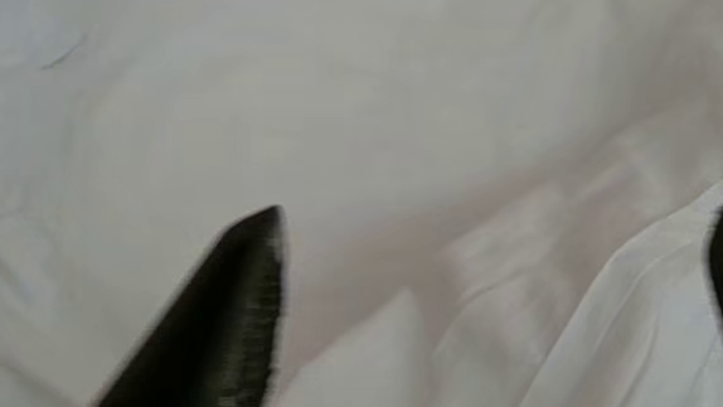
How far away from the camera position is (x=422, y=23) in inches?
19.08

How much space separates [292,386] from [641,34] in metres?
0.29

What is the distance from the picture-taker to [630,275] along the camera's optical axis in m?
0.33

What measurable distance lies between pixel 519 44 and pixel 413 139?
3.99 inches

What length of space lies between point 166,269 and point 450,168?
0.495ft

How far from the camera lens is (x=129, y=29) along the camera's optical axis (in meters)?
0.45

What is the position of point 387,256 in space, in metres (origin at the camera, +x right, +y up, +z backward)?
(0.013, -0.026, -0.395)

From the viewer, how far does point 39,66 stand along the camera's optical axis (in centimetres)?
43.8

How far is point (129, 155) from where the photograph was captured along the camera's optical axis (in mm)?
408

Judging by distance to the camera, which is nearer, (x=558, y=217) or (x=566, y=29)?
(x=558, y=217)

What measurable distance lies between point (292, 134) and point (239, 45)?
0.06 m

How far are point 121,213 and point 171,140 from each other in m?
0.05

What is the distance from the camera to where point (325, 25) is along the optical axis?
47.1 cm

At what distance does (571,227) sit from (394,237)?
86mm

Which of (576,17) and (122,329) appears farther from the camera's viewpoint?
(576,17)

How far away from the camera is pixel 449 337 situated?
37.5cm

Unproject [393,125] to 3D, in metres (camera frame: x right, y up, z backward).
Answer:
(0.018, 0.041, -0.439)

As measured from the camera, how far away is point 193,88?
17.09 inches

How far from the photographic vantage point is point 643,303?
0.32 metres

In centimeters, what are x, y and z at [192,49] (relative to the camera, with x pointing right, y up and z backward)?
(-8.8, 8.0, -44.9)

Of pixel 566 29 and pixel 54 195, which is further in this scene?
pixel 566 29
